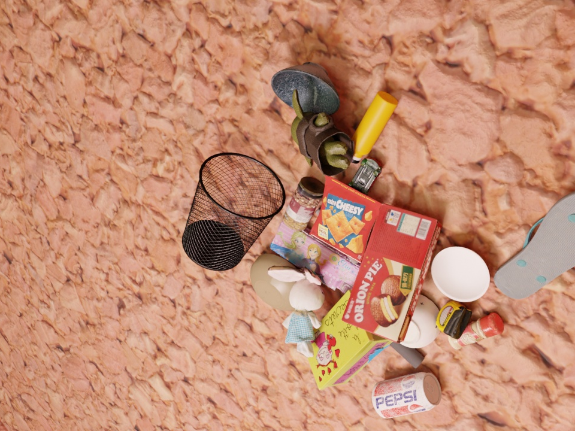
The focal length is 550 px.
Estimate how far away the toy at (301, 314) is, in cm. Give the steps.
Edge pixels: (286, 266), (310, 357)
True span ≈ 19.7 cm
Span in pixels = √((310 - 286)² + (357 - 266)²) = 94 px
Depth = focal length · true span / span in pixels = 550 · 19.7 / 94 = 115.3 cm
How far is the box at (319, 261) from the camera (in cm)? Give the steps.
Edge pixels: (275, 235), (354, 282)
True span ≈ 19.7 cm
Span in pixels = √((354 - 275)² + (282 - 235)²) = 92 px
Depth = focal length · true span / span in pixels = 550 · 19.7 / 92 = 117.8 cm
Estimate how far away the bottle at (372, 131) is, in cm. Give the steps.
Edge pixels: (390, 94), (352, 161)
True span ≈ 14.3 cm
Span in pixels = √((390 - 352)² + (161 - 94)²) = 77 px
Depth = focal length · true span / span in pixels = 550 · 14.3 / 77 = 102.1 cm
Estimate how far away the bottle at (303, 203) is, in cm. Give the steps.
Edge pixels: (316, 178), (293, 228)
True span ≈ 11.5 cm
Span in pixels = √((316 - 293)² + (228 - 178)²) = 55 px
Depth = focal length · true span / span in pixels = 550 · 11.5 / 55 = 115.0 cm
